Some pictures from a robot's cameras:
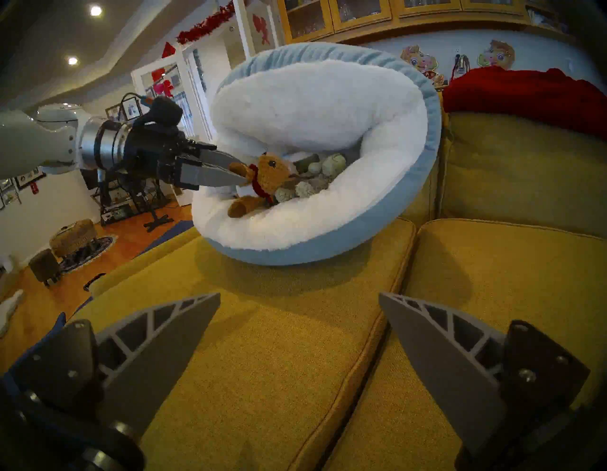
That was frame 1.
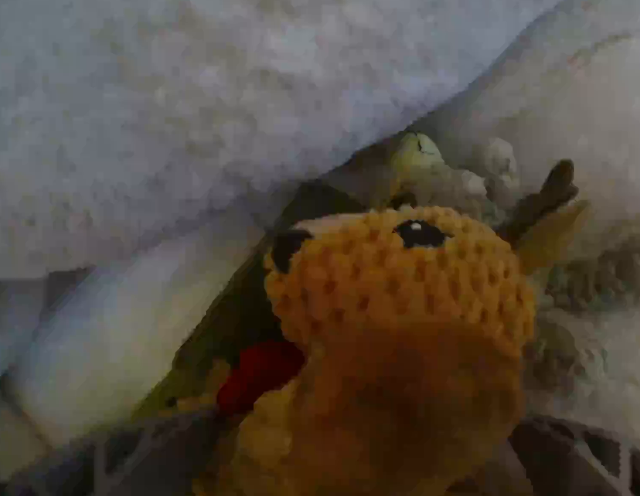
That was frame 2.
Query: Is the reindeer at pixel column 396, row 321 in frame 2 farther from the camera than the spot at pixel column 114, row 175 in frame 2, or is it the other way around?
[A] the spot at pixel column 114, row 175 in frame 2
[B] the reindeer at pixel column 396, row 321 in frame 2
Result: A
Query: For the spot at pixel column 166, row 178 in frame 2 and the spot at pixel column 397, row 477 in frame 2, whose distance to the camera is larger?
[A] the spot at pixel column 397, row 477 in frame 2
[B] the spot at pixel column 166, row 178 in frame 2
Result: B
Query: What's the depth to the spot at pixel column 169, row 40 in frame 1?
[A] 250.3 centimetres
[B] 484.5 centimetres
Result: A
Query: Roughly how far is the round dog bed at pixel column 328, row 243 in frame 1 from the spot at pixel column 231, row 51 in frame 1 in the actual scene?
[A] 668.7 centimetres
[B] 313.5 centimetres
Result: B
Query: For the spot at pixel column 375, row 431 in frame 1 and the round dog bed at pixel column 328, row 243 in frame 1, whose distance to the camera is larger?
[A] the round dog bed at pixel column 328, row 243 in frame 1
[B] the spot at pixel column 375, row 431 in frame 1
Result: A
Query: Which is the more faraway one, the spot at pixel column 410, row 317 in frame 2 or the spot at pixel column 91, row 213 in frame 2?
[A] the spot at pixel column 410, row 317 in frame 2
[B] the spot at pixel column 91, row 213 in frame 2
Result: B
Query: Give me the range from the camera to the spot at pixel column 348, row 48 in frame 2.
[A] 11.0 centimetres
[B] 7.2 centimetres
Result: A
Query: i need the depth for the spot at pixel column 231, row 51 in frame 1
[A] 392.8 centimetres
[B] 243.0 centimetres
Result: B
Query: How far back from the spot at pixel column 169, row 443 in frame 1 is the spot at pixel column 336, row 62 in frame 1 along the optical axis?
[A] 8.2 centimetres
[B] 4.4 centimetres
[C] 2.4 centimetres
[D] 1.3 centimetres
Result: A
